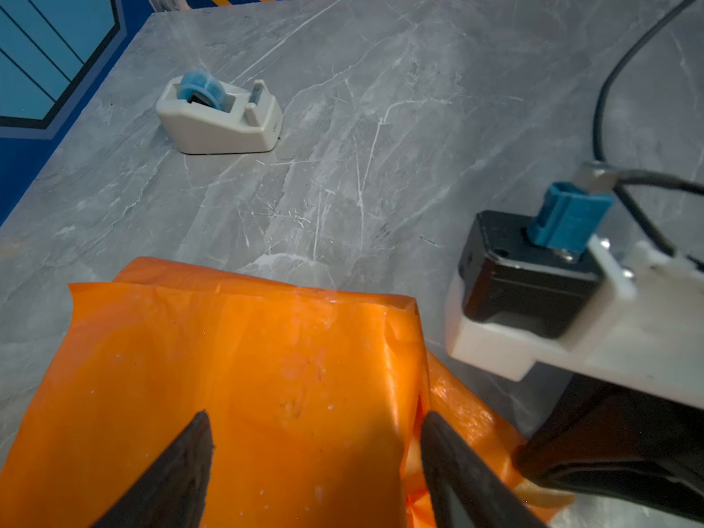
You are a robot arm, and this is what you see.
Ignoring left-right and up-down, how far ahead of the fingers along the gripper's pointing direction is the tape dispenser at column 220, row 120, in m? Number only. 0.252
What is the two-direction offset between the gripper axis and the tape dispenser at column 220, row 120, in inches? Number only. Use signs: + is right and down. -3.8, -2.8
